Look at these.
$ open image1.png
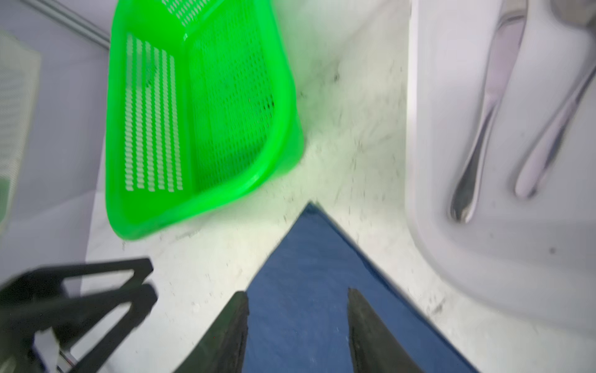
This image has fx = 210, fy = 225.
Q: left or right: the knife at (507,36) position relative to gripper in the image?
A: right
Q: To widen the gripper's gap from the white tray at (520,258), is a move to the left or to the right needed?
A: left
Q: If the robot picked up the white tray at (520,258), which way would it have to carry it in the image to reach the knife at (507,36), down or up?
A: up
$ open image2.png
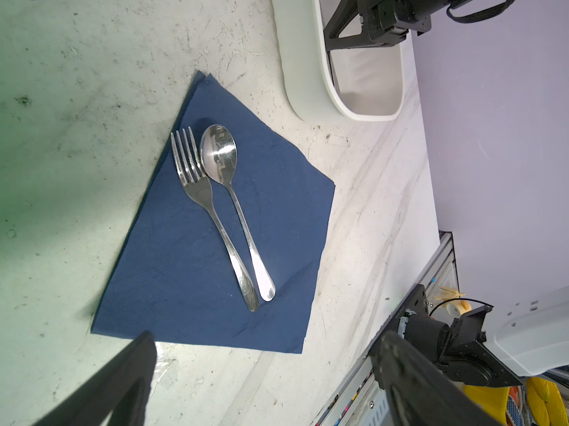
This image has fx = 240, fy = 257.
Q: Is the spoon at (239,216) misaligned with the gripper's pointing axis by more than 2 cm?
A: yes
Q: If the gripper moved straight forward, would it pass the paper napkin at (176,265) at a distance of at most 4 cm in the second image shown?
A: no
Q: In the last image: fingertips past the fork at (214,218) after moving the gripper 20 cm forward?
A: yes
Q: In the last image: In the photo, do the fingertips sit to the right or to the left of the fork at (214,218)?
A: right
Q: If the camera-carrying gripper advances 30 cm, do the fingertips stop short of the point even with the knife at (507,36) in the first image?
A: no
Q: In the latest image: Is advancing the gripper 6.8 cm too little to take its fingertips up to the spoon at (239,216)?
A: yes
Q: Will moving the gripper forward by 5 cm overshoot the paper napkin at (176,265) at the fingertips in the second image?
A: no
